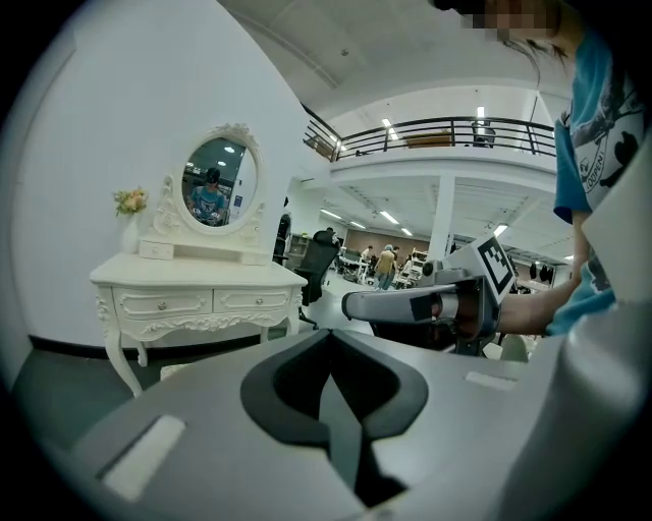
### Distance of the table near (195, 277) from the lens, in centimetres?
49.4cm

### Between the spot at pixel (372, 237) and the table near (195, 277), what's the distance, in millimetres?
5391mm

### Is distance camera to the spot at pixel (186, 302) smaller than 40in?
yes

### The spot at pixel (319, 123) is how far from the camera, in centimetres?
272.8cm

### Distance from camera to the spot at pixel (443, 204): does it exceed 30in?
yes

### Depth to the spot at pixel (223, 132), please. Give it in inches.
25.0in

